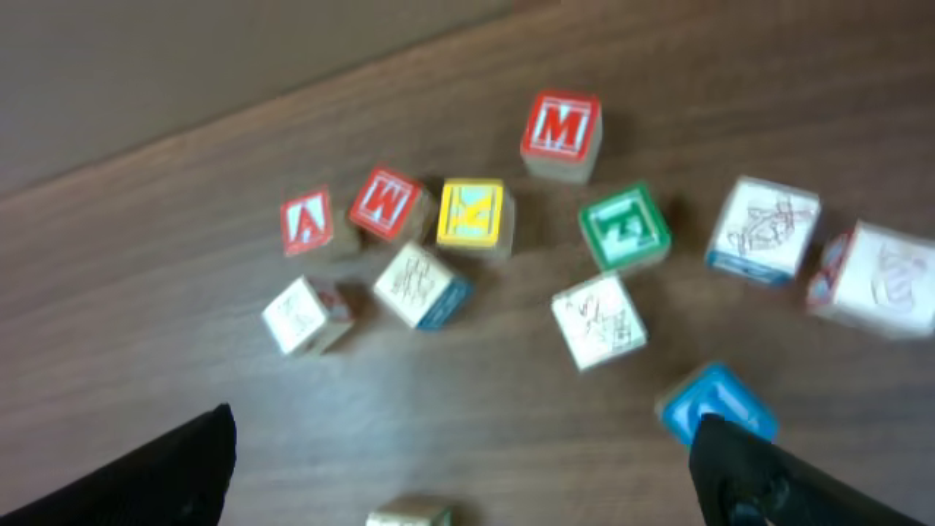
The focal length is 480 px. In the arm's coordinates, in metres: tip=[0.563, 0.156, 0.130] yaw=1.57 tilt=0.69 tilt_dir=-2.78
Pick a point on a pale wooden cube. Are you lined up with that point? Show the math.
Pale wooden cube: pixel (307, 316)
Where the gripper would land, going straight down: (547, 394)
Gap right in the image ≈ -0.118 m
Gap up in the image ≈ 0.038 m
Image right, in the arm's axes = (cos(yaw), sin(yaw)) = (cos(1.57), sin(1.57)) = (0.001, 1.000)
Image up, in the arm's axes = (-sin(yaw), cos(yaw)) = (-1.000, 0.001)
Move = gap right · image right + gap up · image up = -0.118 · (0.001, 1.000) + 0.038 · (-1.000, 0.001) = (-0.038, -0.118) m
Target = tip + move = (0.563, 0.156) + (-0.038, -0.118) = (0.525, 0.038) m
Distance to move = √((-0.038)² + (-0.118)²) = 0.124 m
Lined up (within 0.02 m)? 0.124 ≥ 0.02, so no
